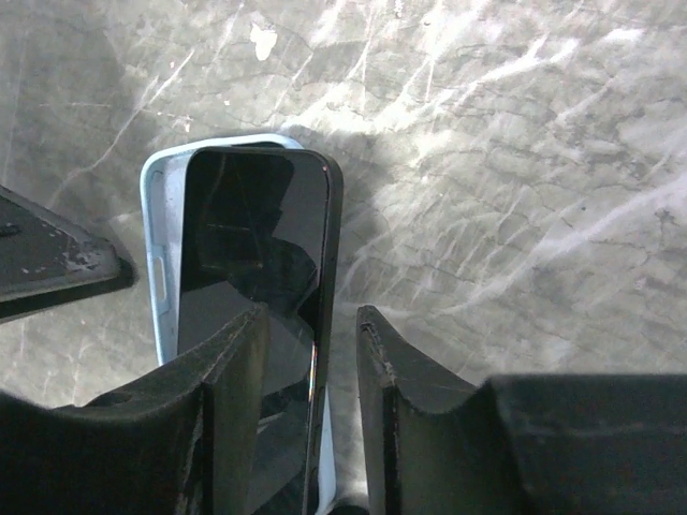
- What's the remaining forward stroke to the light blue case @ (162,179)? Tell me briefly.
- Something like 3.0 in.
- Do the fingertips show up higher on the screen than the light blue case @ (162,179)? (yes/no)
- No.
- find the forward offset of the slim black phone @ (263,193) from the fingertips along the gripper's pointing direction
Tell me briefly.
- 1.5 in or so.
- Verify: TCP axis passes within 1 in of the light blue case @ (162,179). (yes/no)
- No.
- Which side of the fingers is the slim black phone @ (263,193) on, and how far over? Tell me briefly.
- 0.7 in to the left, approximately.
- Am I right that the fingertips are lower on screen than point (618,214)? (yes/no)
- Yes.
